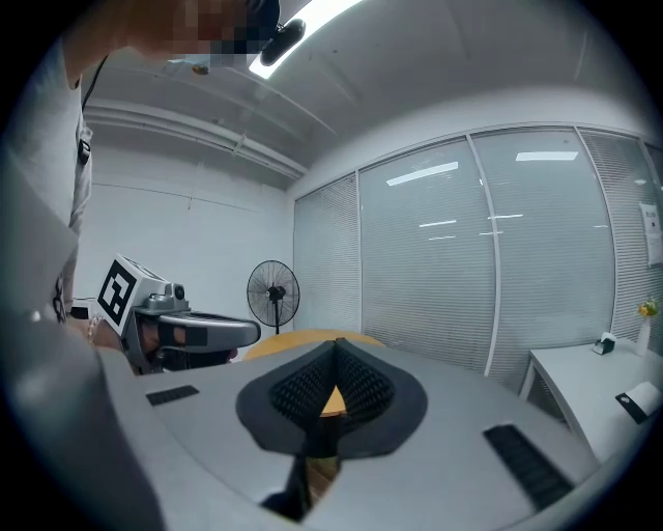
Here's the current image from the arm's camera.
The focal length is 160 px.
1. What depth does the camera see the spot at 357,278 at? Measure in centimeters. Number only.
148.7
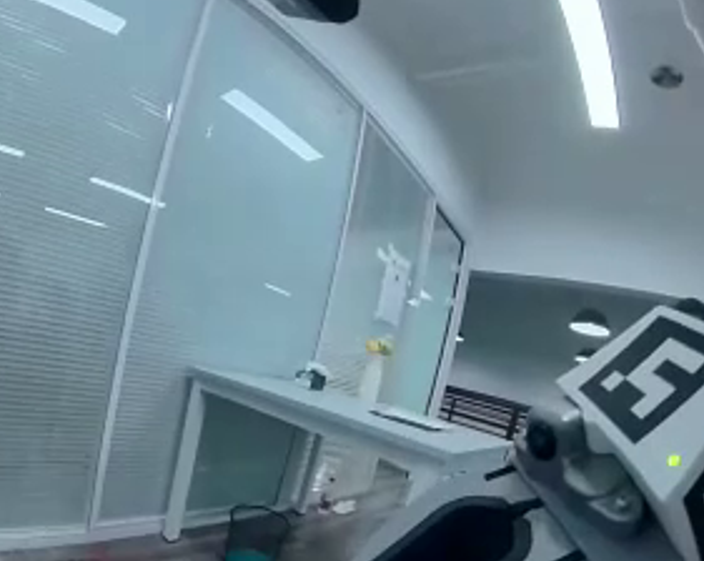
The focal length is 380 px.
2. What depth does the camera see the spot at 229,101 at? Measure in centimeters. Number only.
153.2
